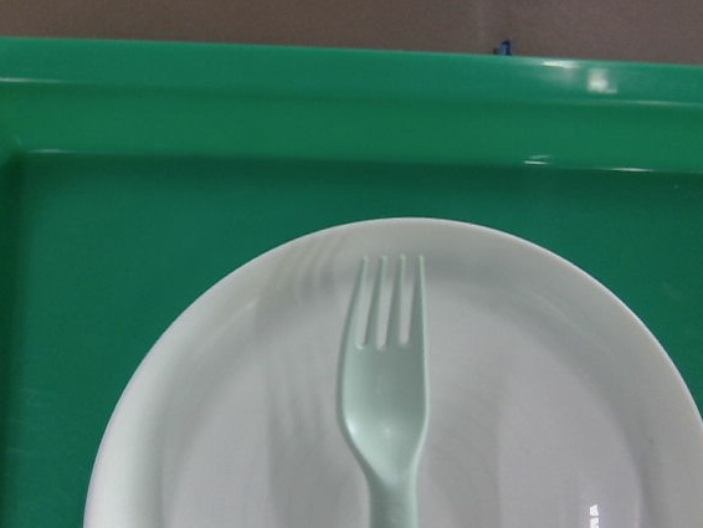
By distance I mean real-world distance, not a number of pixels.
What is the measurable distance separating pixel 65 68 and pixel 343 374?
0.12m

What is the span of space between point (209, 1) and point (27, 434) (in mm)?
173

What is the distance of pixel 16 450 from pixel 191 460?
0.06 metres

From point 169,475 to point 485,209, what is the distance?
0.14m

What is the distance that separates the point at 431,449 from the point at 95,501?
107 millimetres

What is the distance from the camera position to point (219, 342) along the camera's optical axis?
186 millimetres

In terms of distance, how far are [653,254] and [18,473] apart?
0.23 meters

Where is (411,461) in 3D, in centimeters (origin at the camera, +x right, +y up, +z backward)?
(1.8, -6.0, -17.3)

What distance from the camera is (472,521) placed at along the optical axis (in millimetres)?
187

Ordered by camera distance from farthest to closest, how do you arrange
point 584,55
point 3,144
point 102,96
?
point 584,55, point 3,144, point 102,96

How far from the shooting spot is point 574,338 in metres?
0.19

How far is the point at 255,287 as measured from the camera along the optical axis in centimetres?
18.6

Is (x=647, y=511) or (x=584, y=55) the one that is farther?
(x=584, y=55)

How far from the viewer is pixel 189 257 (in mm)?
203

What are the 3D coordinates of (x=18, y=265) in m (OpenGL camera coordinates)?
(-0.115, 0.000, -0.199)

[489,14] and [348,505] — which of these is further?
[489,14]

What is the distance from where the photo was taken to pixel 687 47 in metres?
0.23

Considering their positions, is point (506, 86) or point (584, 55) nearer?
point (506, 86)

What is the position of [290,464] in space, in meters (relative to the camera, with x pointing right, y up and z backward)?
(-0.020, -0.066, -0.187)

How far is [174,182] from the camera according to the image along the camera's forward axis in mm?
206

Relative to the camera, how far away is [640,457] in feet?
0.62

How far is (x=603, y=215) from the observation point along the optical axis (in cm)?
21.1

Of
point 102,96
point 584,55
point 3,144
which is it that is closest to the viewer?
point 102,96
